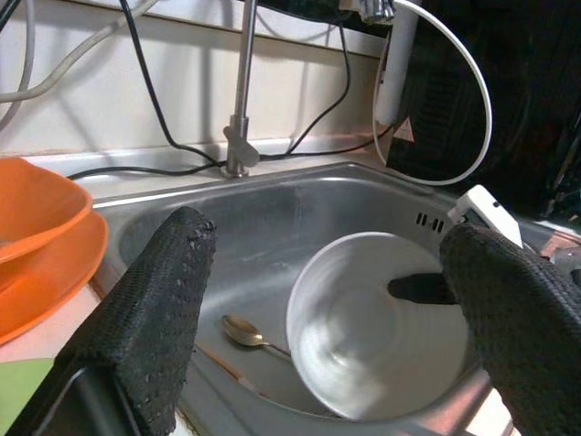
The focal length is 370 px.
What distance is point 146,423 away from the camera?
0.201 ft

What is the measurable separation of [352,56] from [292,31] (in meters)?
0.190

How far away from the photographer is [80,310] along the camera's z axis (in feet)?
0.872

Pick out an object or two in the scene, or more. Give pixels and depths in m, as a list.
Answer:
- spoon (247, 333): 0.483 m

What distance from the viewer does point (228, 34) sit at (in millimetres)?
527

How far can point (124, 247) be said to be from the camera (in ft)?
1.198

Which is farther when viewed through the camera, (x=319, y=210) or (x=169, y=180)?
(x=319, y=210)

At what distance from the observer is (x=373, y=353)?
0.337m

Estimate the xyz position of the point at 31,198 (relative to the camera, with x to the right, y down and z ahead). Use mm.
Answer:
(-221, -17, 313)

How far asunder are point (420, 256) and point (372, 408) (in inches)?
5.24

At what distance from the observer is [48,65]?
15.60 inches

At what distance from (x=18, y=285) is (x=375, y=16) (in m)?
0.378

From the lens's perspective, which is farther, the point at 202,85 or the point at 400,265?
the point at 202,85

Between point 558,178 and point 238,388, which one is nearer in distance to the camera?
point 238,388

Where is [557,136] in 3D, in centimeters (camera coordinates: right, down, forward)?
(37.8, -11.6, 51.4)

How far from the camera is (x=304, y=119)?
0.705m

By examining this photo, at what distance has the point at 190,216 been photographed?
93mm

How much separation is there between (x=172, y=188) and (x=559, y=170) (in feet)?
1.793
